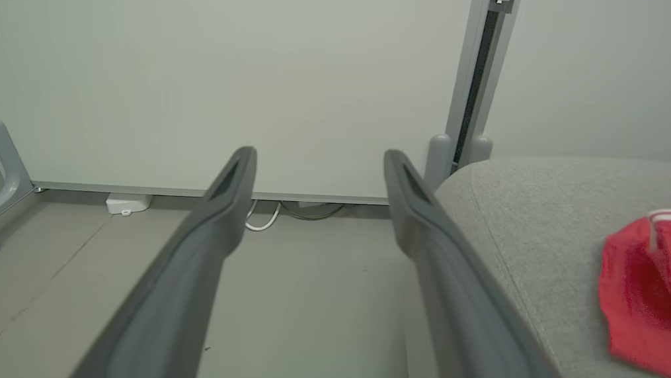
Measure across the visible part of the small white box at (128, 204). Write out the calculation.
Actual size ≈ 9.7 cm
Opposite edges: (106, 203), (148, 205)
Apparent size = √((148 - 106)² + (205 - 203)²) = 42 px
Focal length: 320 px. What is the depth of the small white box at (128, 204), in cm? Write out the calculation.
Depth = focal length × actual size / apparent size = 320 × 9.7 / 42 = 73.9 cm
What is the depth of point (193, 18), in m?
0.553
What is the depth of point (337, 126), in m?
0.638
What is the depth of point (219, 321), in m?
0.542
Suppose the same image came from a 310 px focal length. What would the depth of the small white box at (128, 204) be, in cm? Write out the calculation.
Depth = focal length × actual size / apparent size = 310 × 9.7 / 42 = 71.6 cm
